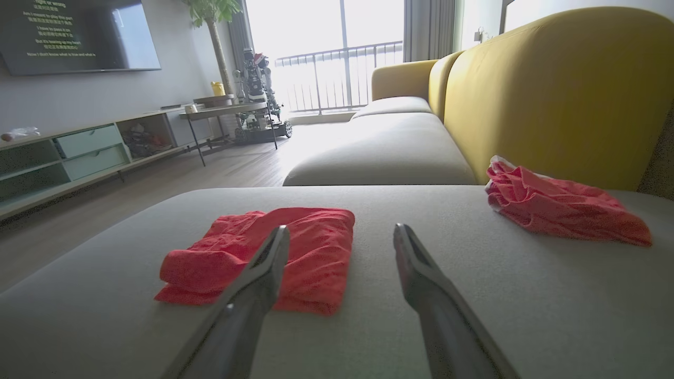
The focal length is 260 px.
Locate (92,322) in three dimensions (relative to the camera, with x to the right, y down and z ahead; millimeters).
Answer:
(-285, 130, 290)

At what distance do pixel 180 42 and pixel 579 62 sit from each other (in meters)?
3.730

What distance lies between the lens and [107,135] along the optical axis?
1899 mm

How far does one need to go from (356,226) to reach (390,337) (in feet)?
0.585

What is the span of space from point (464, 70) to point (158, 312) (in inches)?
48.92

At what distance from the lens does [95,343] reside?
0.268 metres

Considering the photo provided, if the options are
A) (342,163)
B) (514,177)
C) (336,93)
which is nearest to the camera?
(514,177)

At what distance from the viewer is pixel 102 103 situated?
2.155 meters

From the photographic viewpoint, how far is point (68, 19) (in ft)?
6.102

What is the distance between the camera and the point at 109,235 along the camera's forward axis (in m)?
0.468

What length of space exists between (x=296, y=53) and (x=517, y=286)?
14.535 ft

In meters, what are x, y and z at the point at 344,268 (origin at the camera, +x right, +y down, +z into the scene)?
(0.007, 0.062, 0.280)

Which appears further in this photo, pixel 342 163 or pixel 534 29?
pixel 342 163

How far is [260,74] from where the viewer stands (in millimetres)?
2929

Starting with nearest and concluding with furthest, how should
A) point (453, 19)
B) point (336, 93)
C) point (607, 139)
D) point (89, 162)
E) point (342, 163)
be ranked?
point (607, 139), point (342, 163), point (89, 162), point (453, 19), point (336, 93)

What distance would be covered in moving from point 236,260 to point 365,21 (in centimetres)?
417.9

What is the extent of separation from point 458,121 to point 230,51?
374.1cm

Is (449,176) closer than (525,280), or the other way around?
(525,280)

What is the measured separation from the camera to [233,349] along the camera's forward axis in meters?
0.063

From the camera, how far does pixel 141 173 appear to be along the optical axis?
2.368 metres

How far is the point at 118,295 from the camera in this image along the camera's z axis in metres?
0.319

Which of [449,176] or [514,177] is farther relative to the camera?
[449,176]

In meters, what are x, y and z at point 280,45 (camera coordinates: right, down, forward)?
(-0.851, -2.483, 3.852)
